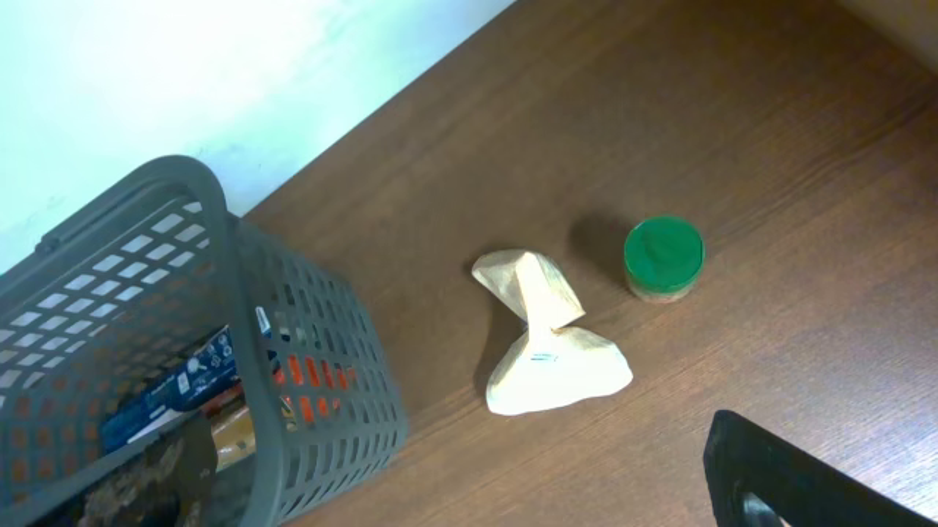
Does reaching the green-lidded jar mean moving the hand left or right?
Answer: Right
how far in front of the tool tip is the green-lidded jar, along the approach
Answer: 30.9 cm
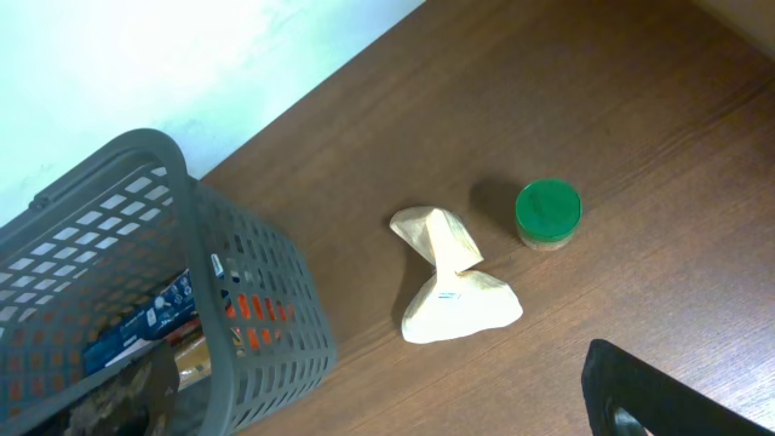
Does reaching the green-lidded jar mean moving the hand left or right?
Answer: Right
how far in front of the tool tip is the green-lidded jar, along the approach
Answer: 30.9 cm
